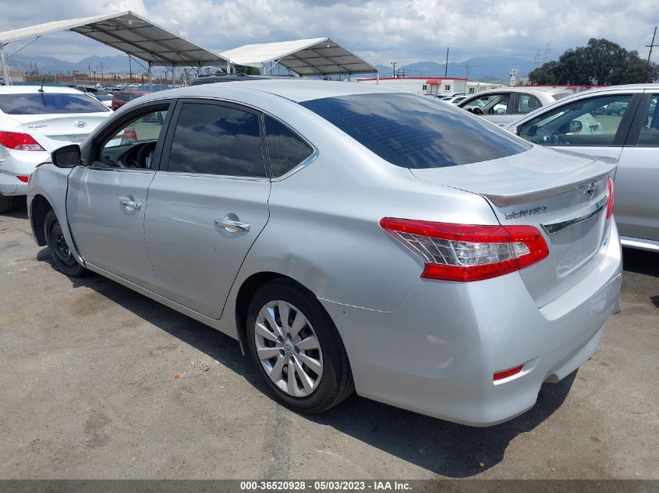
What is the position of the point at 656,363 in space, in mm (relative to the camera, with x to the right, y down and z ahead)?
(2018, 723, 3328)

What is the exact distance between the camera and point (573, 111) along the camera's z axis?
5.23 m

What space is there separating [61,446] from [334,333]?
1.46 m

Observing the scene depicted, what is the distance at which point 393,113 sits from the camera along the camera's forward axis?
2.98 meters

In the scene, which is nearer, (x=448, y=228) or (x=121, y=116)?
(x=448, y=228)

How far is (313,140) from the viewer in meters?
2.63

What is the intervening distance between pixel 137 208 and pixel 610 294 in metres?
2.78

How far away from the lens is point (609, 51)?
225ft

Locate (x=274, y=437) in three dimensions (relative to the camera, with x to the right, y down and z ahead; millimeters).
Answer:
(-276, 953, 2688)

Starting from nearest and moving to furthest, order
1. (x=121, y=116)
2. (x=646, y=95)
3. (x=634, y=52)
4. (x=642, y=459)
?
(x=642, y=459) < (x=121, y=116) < (x=646, y=95) < (x=634, y=52)

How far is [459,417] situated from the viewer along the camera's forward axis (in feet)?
7.27

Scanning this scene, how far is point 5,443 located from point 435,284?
2.24 metres

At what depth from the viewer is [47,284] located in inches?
188

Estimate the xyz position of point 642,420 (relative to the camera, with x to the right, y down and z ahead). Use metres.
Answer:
(1.62, 0.90, 2.79)

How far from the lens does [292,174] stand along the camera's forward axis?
106 inches

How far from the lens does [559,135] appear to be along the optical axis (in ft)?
17.5

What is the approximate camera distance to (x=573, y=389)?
3.06 meters

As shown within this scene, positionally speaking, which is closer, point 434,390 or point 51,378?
point 434,390

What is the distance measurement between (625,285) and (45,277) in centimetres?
516

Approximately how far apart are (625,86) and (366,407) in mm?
3997

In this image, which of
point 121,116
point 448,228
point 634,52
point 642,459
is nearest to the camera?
point 448,228

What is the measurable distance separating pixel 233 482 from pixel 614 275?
2099 millimetres
